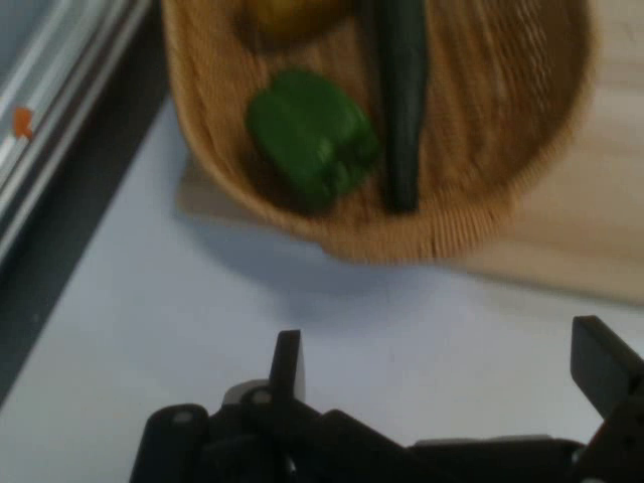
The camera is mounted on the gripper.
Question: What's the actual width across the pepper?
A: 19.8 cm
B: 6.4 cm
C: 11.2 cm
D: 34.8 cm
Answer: B

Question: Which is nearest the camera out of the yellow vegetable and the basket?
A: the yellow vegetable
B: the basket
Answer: B

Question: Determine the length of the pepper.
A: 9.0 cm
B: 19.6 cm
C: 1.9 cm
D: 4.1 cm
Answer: A

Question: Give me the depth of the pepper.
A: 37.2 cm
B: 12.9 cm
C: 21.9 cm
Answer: A

